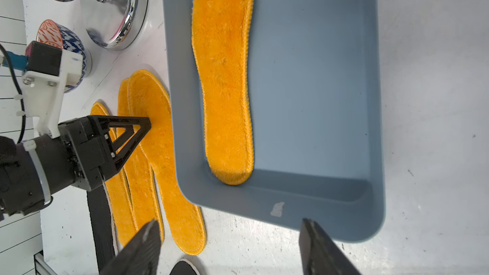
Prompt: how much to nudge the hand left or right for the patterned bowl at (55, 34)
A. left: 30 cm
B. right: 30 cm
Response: A.

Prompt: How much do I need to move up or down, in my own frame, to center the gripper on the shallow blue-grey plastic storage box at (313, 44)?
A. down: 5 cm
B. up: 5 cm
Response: B.

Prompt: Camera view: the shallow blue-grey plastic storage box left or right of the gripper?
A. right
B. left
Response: A.

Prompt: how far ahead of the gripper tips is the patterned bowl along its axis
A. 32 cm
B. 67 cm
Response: A.

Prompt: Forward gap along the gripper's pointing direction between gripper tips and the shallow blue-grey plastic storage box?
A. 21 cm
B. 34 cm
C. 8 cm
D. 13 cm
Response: D.

